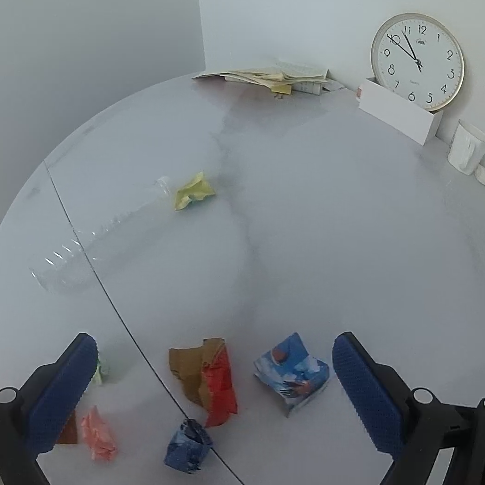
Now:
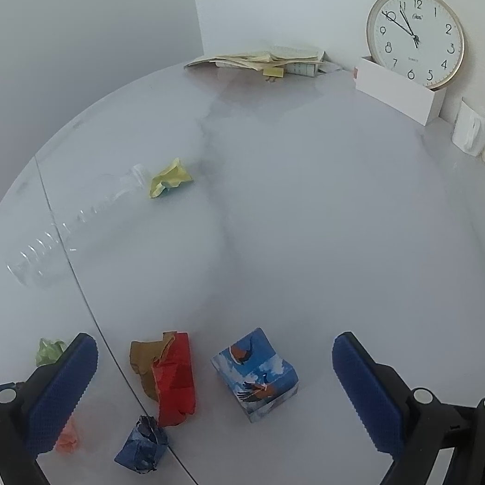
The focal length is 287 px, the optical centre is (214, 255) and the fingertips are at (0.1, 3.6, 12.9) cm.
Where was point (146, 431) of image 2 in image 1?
[191, 433]
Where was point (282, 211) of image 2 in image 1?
[301, 225]
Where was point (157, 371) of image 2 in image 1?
[207, 375]
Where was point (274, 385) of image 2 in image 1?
[312, 382]
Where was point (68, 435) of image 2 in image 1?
[107, 443]
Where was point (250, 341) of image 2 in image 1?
[288, 344]
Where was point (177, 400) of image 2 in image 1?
[224, 402]
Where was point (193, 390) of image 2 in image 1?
[232, 391]
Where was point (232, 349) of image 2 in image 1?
[273, 352]
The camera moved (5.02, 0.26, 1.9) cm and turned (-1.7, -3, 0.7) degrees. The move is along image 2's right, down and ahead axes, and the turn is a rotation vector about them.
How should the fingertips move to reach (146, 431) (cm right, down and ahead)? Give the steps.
Same point in image 1: (191, 433)
Lens distortion: too large to triangulate
Depth ≈ 20.2 cm
Right of the camera ≈ -5.7 cm
Down from the camera ≈ 14.7 cm
From the fingertips = (right, down, depth) − fingertips = (-5.7, 14.7, 20.2) − (0.1, 3.6, 12.9) = (-5.8, 11.1, 7.3) cm
Between the fingers? no
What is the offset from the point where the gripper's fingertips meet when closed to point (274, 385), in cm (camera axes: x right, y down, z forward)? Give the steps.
Same point in image 1: (312, 382)
Lens distortion: too large to triangulate
Depth ≈ 19.1 cm
Right of the camera ≈ 4.4 cm
Down from the camera ≈ 9.5 cm
From the fingertips = (right, down, depth) − fingertips = (4.4, 9.5, 19.1) − (0.1, 3.6, 12.9) = (4.3, 5.9, 6.2) cm
Between the fingers? no
